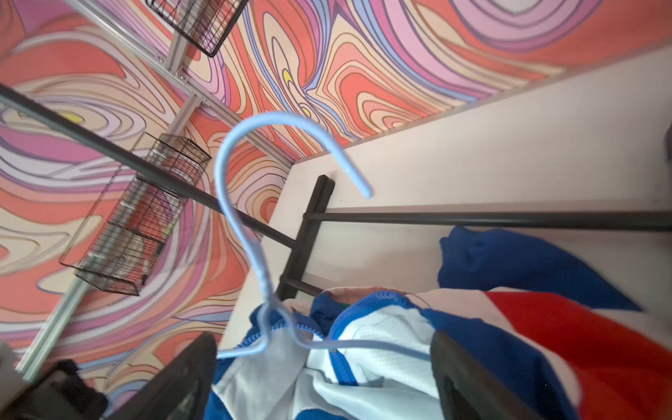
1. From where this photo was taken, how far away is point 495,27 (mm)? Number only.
360
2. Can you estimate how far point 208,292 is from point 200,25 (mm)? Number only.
678
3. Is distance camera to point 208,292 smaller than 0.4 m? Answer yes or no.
No.
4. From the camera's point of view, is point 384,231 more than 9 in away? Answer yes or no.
Yes.
